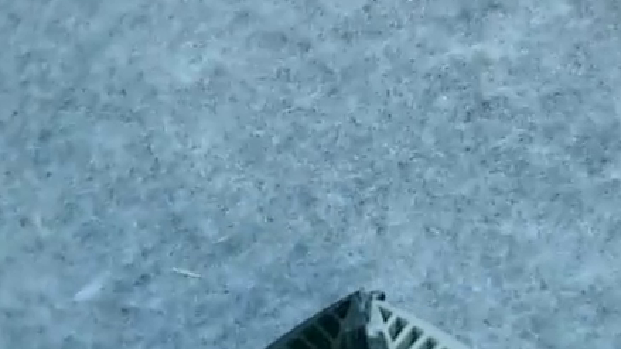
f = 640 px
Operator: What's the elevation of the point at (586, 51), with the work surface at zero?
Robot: Its height is 0.000 meters.
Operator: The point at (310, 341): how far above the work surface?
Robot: It's 0.021 meters up.
